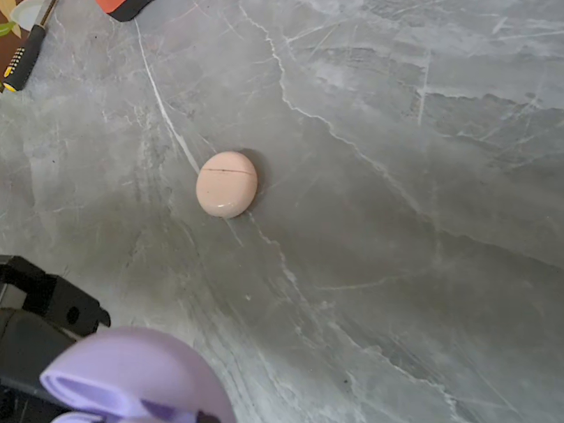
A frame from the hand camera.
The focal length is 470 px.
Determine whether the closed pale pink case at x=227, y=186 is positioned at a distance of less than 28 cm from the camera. Nope.
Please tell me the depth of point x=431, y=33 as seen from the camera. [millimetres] 352 mm.
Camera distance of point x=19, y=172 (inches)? 20.1 in.
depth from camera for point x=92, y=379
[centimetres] 9.9 cm.
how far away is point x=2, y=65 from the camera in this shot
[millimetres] 643 mm.
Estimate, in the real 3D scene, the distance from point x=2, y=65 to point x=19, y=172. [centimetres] 24.7 cm.
